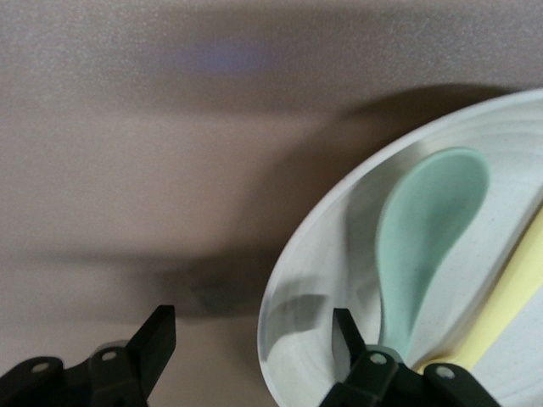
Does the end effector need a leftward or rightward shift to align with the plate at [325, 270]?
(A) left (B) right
(B) right
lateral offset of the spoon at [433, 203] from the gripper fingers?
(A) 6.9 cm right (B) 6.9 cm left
(A) 6.9 cm right
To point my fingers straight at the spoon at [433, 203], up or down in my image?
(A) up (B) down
(A) up
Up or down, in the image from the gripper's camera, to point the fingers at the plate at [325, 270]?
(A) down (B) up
(B) up
